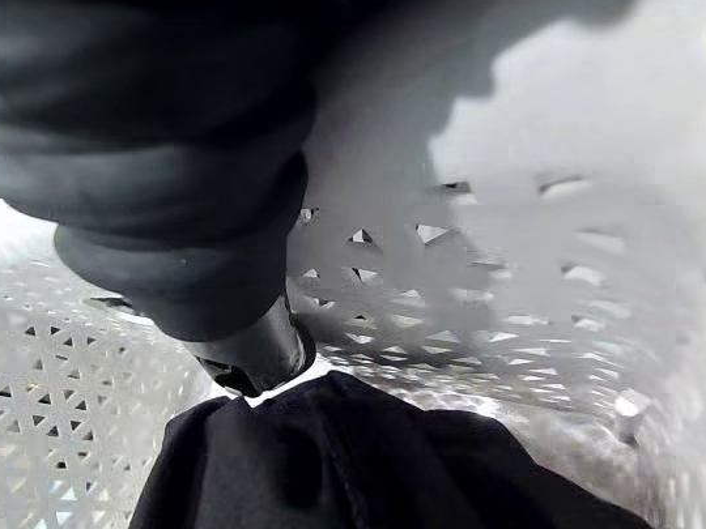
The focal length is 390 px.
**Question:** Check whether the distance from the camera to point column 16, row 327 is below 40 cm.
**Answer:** Yes

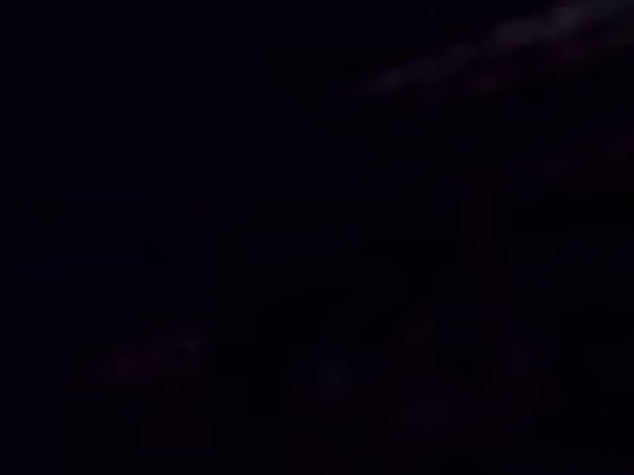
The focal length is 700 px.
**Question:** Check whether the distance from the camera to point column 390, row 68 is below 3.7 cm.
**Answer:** No

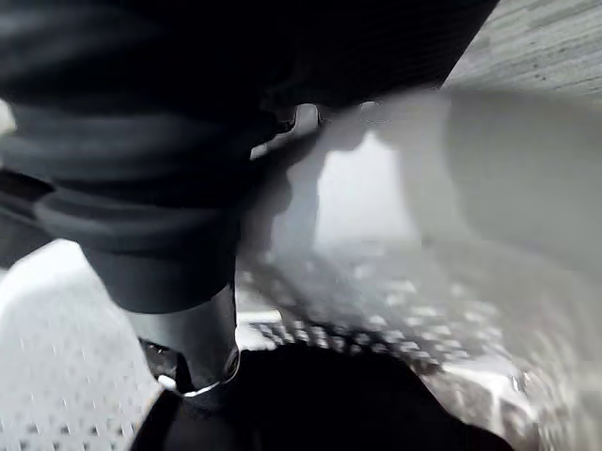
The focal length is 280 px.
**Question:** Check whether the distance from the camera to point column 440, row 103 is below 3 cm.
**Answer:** No

